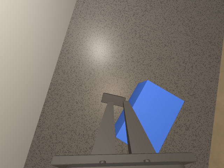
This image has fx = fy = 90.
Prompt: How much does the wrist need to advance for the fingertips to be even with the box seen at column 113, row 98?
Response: Roughly 7.8cm

